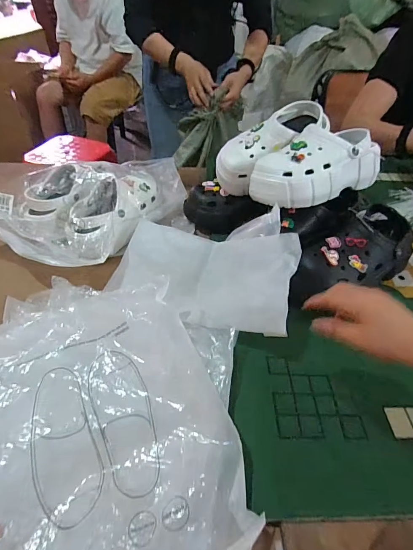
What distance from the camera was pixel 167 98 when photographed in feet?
4.140

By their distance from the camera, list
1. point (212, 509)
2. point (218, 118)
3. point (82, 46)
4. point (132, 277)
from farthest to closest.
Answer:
point (82, 46) → point (218, 118) → point (132, 277) → point (212, 509)

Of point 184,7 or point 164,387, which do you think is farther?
point 184,7

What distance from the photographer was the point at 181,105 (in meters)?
1.263

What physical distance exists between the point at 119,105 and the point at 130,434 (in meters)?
2.035

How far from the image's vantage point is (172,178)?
2.915 ft

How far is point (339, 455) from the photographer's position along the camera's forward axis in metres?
0.419

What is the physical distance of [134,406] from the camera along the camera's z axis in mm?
426

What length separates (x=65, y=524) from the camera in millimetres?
348

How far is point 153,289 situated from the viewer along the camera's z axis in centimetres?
49.2

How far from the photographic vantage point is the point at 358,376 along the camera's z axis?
1.584 feet

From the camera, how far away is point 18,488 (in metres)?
0.361

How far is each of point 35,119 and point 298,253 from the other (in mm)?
2310

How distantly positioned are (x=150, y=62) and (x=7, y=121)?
1.430 m

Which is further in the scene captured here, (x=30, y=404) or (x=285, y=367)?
(x=285, y=367)

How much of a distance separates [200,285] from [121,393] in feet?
0.712

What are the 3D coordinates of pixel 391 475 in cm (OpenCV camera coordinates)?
(22.8, 24.7, 40.5)

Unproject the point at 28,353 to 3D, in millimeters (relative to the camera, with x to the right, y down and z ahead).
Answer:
(-251, 110, 463)

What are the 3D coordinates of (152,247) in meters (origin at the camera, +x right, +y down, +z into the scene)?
(-0.101, -0.051, 0.613)

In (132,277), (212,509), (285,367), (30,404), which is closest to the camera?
(212,509)

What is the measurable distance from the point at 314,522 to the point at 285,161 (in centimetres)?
51.3

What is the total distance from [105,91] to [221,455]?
6.880ft

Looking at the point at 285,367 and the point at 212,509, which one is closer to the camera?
the point at 212,509
